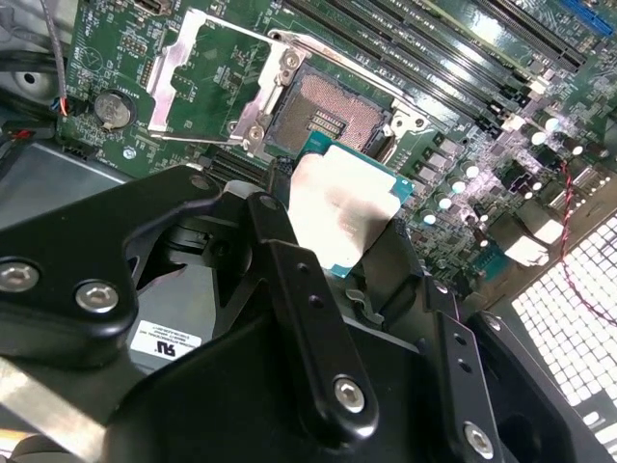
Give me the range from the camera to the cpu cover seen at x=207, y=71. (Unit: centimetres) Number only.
21
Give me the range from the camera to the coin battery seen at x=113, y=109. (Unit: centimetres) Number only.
22
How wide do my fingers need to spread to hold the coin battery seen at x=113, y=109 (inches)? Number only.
1
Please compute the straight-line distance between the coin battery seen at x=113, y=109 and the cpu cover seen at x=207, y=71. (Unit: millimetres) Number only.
59
